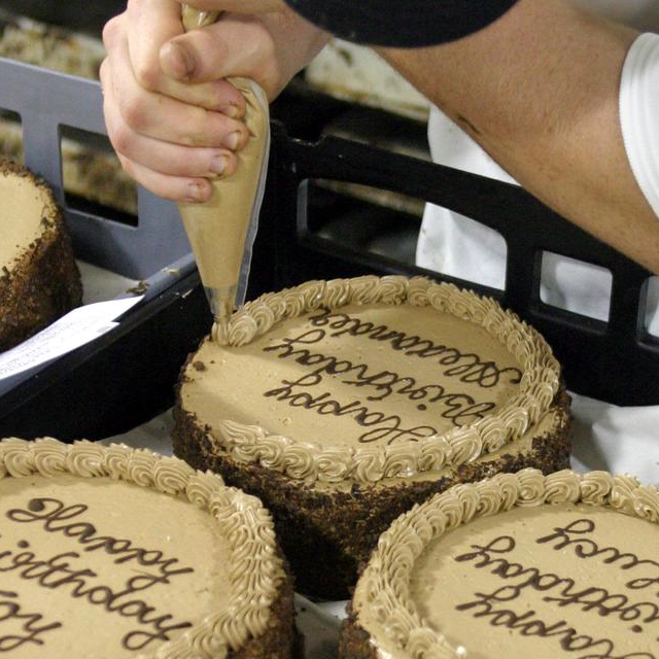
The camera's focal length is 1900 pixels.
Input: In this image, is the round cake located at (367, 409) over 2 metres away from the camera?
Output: No.
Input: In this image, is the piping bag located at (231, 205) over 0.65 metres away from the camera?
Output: Yes.
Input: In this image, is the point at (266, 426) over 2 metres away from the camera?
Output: No.
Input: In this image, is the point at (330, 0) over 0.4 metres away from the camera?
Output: Yes.
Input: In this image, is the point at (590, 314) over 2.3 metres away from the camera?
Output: No.
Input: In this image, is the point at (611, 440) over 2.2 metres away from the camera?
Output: No.
